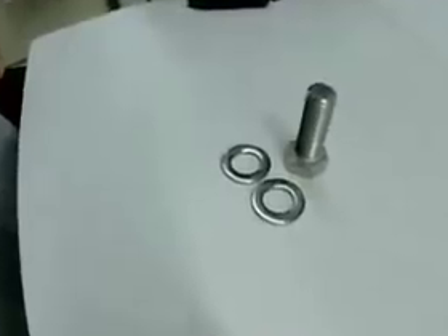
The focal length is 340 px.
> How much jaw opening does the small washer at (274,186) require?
4 cm
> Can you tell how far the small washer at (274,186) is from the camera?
24 cm
